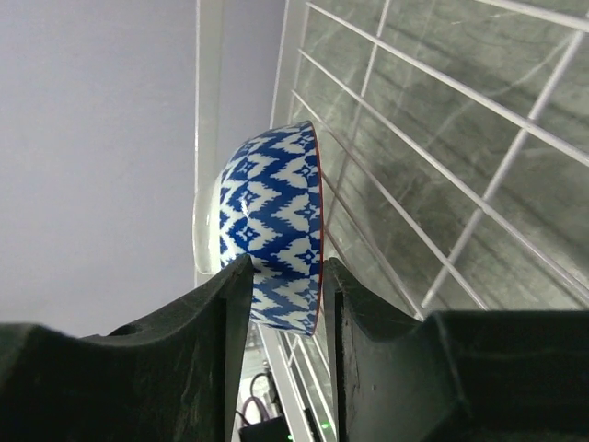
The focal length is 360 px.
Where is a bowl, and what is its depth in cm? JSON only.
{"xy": [260, 211], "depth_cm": 15.0}
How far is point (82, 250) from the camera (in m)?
0.493
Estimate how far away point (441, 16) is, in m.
0.181
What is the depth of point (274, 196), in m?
0.149
